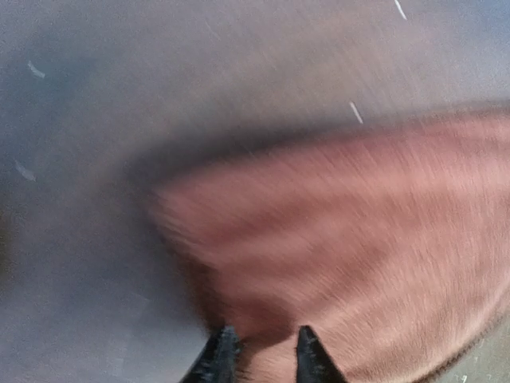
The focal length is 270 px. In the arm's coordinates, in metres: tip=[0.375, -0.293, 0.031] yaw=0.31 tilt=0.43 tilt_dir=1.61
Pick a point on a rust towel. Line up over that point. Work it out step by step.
Rust towel: pixel (370, 238)
Spot straight below the gripper: (260, 321)
Gap right in the picture ≈ 0.051 m
Gap up in the picture ≈ 0.034 m
Picture right, in the arm's axes = (cos(yaw), sin(yaw)) = (cos(0.31), sin(0.31)) = (0.952, 0.305)
Picture up, in the arm's axes = (-sin(yaw), cos(yaw)) = (-0.305, 0.952)
Move = gap right × picture right + gap up × picture up = 0.051 × (0.952, 0.305) + 0.034 × (-0.305, 0.952) = (0.038, 0.048) m
Target = tip + move = (0.375, -0.293) + (0.038, 0.048) = (0.413, -0.245) m
Distance to move = √(0.038² + 0.048²) = 0.061 m
Lined up before the move (within 0.02 m)? 0.061 ≥ 0.02, so no
